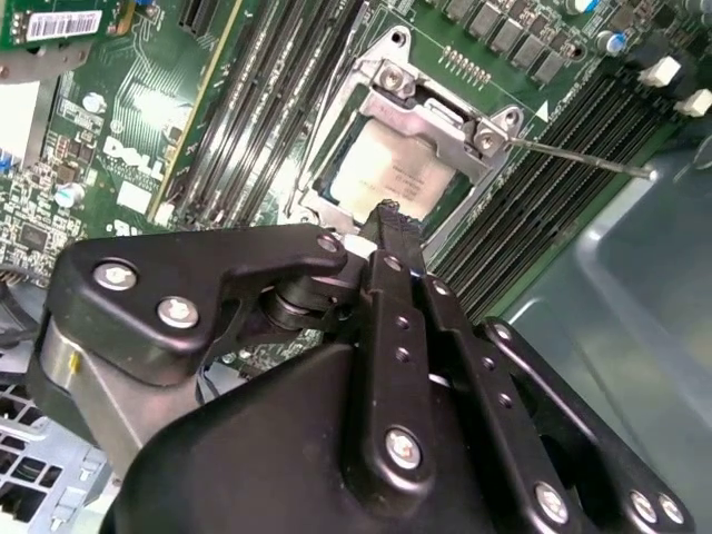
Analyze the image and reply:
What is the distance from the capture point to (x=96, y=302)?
0.06m

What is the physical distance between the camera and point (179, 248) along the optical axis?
0.08 m

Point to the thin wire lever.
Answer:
(580, 157)

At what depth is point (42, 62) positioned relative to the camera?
12.8cm

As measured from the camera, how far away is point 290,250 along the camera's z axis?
103 millimetres

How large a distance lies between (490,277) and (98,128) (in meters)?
0.19

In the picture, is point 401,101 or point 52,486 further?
point 52,486

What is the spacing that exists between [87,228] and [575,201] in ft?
0.74

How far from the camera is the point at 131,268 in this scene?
2.87 inches

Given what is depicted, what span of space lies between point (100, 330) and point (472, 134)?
15.7 cm

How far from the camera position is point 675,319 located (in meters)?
0.15

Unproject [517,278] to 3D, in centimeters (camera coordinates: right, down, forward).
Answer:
(8.1, 0.7, 21.7)

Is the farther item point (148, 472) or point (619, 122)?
point (619, 122)

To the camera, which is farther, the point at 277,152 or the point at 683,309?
the point at 277,152

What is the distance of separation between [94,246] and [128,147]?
13.5 cm

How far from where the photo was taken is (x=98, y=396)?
2.61 inches

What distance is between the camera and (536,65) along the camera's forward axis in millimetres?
166

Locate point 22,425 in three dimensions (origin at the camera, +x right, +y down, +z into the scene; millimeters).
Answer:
(-175, 85, 231)
